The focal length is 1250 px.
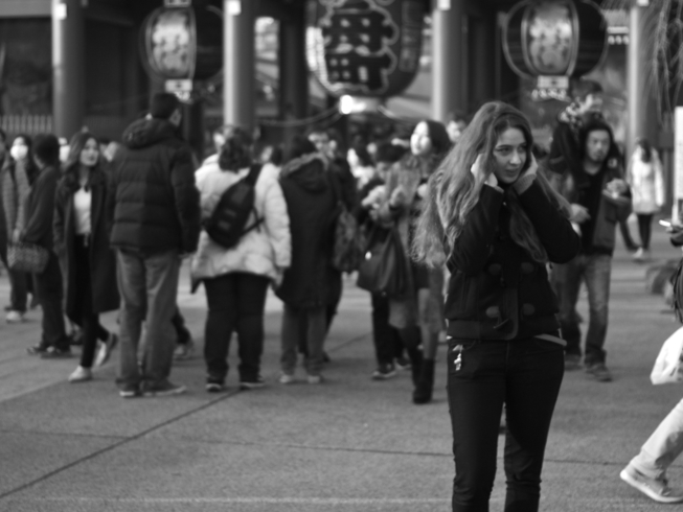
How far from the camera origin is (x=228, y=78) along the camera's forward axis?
21236mm

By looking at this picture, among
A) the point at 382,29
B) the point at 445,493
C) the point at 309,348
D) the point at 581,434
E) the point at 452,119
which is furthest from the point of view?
the point at 382,29

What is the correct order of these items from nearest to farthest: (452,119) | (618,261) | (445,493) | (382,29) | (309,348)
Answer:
(445,493) < (309,348) < (452,119) < (618,261) < (382,29)

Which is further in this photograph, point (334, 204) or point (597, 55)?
point (597, 55)

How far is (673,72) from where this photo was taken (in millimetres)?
20464

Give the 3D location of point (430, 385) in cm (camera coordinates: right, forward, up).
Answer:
(55, 771, -79)

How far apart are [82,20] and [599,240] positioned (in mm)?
15633

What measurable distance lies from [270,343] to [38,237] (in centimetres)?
210

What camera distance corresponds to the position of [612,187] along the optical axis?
8.32m

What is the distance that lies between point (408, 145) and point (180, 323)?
2.41 metres

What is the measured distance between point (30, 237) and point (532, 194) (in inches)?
232

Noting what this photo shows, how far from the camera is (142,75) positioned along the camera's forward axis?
25.6 meters

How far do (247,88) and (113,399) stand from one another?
13.9 metres

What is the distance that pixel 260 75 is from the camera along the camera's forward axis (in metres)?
33.6

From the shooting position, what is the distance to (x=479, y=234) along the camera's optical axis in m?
4.10

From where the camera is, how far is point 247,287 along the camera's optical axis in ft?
26.6

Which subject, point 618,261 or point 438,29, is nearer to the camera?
point 618,261

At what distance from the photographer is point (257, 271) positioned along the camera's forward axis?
315 inches

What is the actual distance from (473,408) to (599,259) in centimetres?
458

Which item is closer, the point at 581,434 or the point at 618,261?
the point at 581,434

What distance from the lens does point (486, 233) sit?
4097mm

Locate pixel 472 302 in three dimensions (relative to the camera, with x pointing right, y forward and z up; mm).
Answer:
(433, 4163, -154)

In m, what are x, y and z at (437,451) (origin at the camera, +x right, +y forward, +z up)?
(0.50, 6.49, -1.01)
